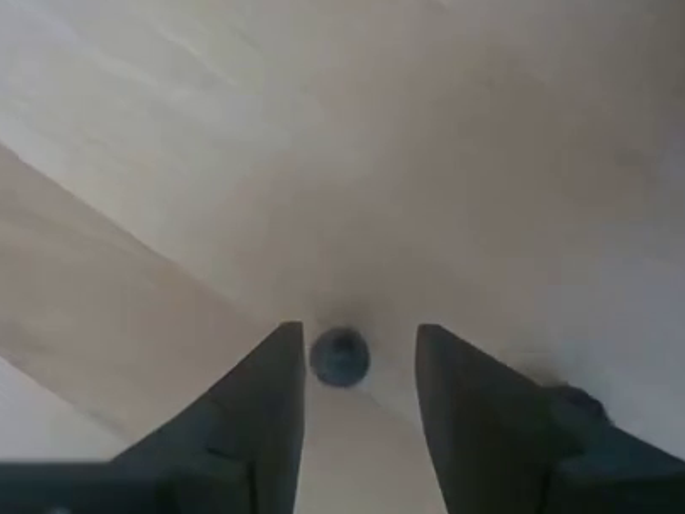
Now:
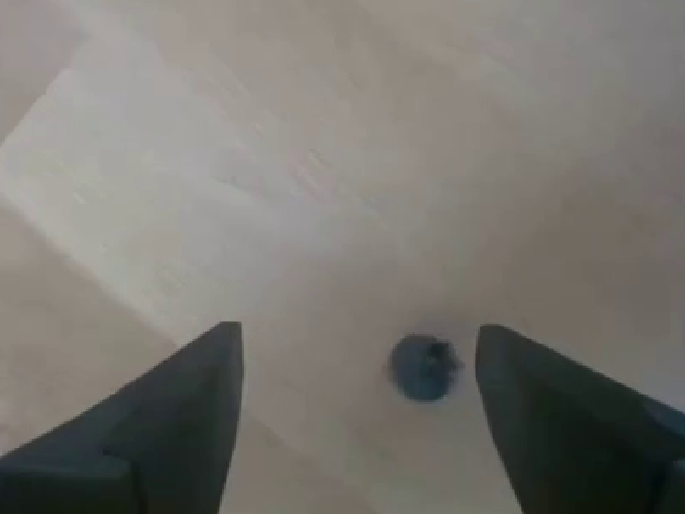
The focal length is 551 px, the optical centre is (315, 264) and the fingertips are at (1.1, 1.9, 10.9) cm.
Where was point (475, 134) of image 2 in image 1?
[407, 28]
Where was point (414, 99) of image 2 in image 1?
out of view
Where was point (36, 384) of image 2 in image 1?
[11, 283]
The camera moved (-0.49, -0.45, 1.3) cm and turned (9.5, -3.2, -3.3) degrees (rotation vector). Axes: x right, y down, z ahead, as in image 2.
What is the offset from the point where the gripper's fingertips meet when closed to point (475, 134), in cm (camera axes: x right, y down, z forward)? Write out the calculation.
Match in image 1: (407, 28)
Lens distortion: small
With the camera's turn undone = (407, 28) rotated by (-9.5, 3.2, 3.3) degrees = (444, 134)
Shift in x = 444 − 475 = -31 px
Pixels from centre = 444 − 315 = 129 px
Depth = (focal length × move right − pixels from centre × move ahead) / shift = (551 × (-0.49) − 129 × 1.3) / (-31) = (-269.99 − 167.7) / (-31) = -437.69 / (-31) = 14.1 cm
Right of the camera = (x − centre x) × depth / focal length = (475 − 315) × 14.1 / 551 = 4.1 cm
Down from the camera = (y − centre y) × depth / focal length = (134 − 264) × 14.1 / 551 = -3.3 cm
Offset = (right, down, depth) − fingertips = (4.1, -3.3, 14.1) − (1.1, 1.9, 10.9) = (3.0, -5.2, 3.2) cm
Is that point where the fingertips would close? no
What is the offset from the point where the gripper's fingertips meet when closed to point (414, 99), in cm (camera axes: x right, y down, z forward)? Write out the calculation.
Match in image 1: out of view, so can't triangulate
Estimated depth ≈ 13.5 cm
Right of the camera = (x − centre x) × depth / focal length = (414 − 315) × 13.5 / 551 = 2.4 cm
Down from the camera = (y − centre y) × depth / focal length = (99 − 264) × 13.5 / 551 = -4.0 cm
Offset = (right, down, depth) − fingertips = (2.4, -4.0, 13.5) − (1.1, 1.9, 10.9) = (1.3, -5.9, 2.6) cm
Is that point where the fingertips would close? no
